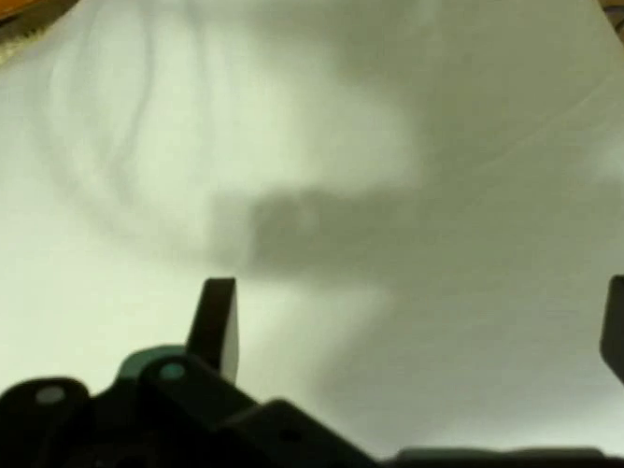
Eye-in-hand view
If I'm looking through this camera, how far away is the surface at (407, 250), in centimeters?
It's about 29.2 cm away.
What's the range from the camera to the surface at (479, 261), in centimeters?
Depth: 29.7 cm.
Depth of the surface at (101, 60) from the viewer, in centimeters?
The surface at (101, 60) sits about 28.4 cm away.
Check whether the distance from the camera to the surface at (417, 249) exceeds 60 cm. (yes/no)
No.
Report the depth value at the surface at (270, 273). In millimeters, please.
291 mm, roughly.
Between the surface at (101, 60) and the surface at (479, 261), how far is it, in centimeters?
roughly 18.2 cm
